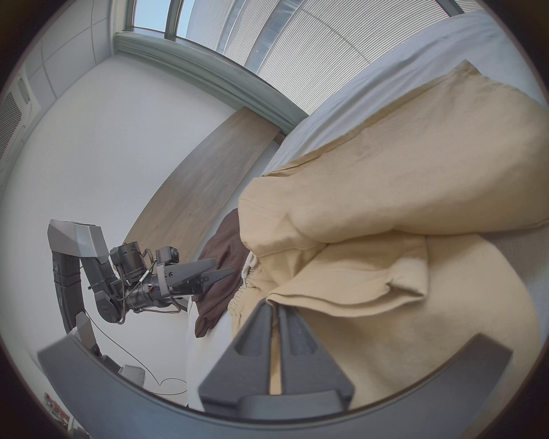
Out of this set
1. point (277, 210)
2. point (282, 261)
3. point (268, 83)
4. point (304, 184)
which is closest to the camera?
point (282, 261)

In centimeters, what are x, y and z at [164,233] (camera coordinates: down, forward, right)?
(7.6, 71.0, -61.2)

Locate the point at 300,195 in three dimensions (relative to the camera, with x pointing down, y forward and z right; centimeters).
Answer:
(-3.2, 19.6, 3.6)

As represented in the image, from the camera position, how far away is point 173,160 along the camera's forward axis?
0.823 metres

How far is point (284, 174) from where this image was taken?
0.317 meters

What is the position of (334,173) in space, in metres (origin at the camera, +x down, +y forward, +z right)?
(-0.059, 0.177, 0.077)

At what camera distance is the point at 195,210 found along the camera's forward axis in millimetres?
801

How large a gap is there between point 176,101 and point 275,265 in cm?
150.7

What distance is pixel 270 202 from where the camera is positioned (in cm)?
20.9

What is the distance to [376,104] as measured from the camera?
7.90 inches

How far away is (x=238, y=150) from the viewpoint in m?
0.987

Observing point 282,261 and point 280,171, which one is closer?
point 282,261

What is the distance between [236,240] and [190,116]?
3.892ft

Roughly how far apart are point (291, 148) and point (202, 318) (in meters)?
0.699

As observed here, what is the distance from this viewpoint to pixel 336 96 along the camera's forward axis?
23.63 inches

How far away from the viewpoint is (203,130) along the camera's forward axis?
0.955 m

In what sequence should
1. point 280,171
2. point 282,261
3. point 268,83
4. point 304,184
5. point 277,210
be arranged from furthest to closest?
point 268,83, point 280,171, point 304,184, point 277,210, point 282,261

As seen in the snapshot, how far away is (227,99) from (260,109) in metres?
0.334

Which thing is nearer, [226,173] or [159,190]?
[159,190]

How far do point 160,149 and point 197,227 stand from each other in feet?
2.006

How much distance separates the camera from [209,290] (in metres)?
0.326

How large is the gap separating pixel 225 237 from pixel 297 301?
34.6cm

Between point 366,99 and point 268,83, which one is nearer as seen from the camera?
point 366,99
